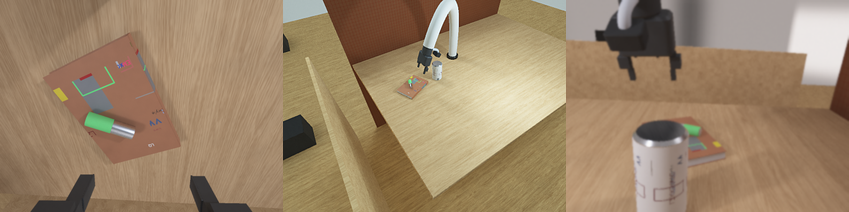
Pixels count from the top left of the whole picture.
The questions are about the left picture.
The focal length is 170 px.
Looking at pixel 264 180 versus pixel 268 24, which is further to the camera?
pixel 264 180

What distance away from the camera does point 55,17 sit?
0.198 m

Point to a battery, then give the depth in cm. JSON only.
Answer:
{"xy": [110, 125], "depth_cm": 23.6}

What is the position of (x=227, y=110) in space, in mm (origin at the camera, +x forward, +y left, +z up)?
(251, -127, -8)

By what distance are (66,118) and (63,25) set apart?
144mm

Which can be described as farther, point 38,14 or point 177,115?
point 177,115

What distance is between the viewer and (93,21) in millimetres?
198

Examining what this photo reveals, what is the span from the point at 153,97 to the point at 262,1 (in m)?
0.156

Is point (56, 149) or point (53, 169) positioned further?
point (53, 169)

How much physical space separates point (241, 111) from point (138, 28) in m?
0.188

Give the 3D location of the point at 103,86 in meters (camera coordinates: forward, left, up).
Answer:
(0.224, 0.050, 0.025)

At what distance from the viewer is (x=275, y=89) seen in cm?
22.7

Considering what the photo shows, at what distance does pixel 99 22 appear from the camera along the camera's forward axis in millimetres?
197

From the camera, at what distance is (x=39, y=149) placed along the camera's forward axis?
0.329m

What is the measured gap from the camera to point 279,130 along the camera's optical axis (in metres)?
0.264

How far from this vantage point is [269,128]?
0.263 m

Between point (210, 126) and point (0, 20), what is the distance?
1.042 ft

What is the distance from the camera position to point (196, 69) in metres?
0.220

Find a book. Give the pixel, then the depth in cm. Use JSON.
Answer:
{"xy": [117, 97], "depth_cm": 23.2}
